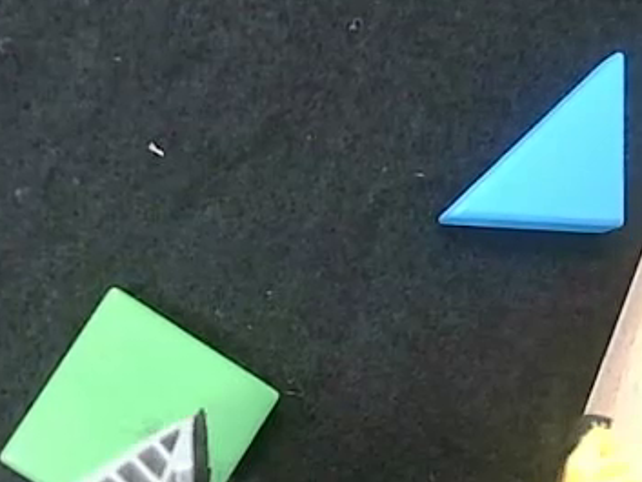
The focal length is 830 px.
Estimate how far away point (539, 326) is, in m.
0.162
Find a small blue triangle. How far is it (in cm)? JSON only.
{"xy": [559, 180], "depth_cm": 15.7}
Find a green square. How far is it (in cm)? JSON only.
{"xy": [133, 373], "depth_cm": 14.3}
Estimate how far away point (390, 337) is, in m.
0.158
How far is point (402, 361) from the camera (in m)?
0.158
